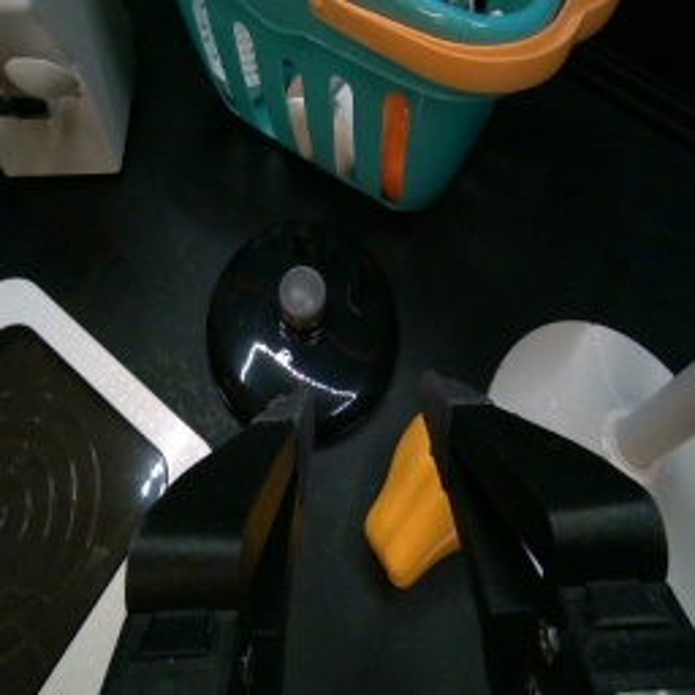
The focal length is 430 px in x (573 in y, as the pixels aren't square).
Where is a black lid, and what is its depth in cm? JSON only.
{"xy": [305, 327], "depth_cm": 24.2}
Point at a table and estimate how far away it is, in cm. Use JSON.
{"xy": [109, 232], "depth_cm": 28.8}
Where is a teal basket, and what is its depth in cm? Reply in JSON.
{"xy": [327, 96], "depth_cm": 24.1}
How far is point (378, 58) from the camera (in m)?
0.192
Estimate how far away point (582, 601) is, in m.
0.070
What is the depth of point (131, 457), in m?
0.207
